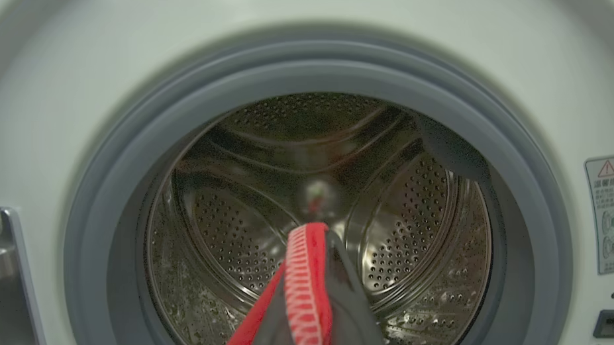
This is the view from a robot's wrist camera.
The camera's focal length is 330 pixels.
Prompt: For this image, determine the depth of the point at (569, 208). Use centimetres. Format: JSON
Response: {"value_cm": 16.2}

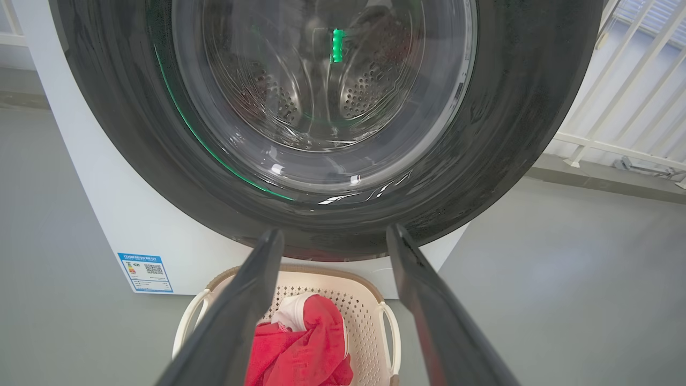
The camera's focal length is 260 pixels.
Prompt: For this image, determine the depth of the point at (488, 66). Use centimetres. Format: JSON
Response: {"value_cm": 25.4}

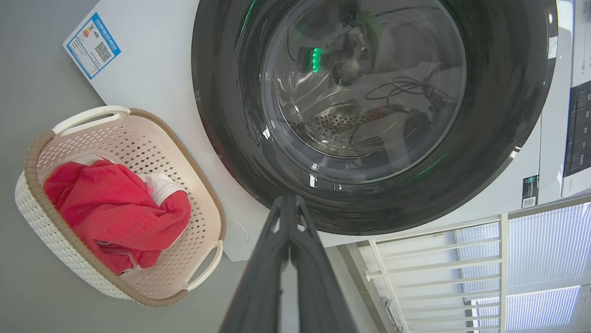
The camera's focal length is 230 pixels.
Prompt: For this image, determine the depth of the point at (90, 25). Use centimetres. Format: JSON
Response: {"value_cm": 33.8}

